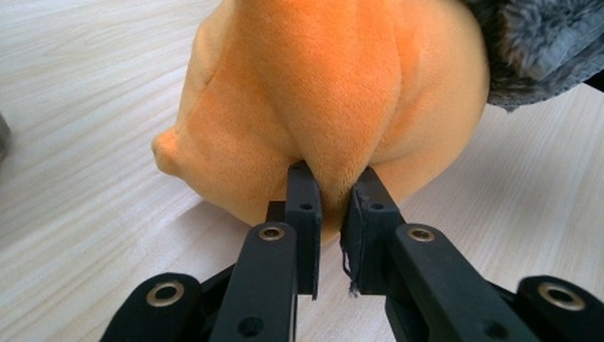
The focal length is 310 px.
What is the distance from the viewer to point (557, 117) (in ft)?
0.85

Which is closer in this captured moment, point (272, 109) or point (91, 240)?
point (272, 109)

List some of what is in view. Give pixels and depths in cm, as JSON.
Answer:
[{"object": "orange plush toy", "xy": [335, 91], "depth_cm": 8.1}]

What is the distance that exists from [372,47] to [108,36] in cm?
23.5

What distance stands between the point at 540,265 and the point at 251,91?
183 mm

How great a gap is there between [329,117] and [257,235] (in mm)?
36

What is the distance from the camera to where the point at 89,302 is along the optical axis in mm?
127

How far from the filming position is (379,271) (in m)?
0.08

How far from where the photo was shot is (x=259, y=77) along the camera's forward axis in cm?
8.7

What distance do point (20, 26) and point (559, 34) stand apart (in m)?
0.33

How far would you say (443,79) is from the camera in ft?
0.36

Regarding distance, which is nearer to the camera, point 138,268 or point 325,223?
point 325,223

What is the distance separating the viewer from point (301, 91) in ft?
0.27

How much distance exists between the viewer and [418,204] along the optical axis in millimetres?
183

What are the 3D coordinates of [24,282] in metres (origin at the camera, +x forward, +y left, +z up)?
(0.128, 0.116, -0.047)

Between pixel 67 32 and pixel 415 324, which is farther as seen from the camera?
pixel 67 32

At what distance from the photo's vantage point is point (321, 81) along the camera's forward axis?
0.263 feet

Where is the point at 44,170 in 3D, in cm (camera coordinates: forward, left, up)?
(16.0, 13.4, 0.1)
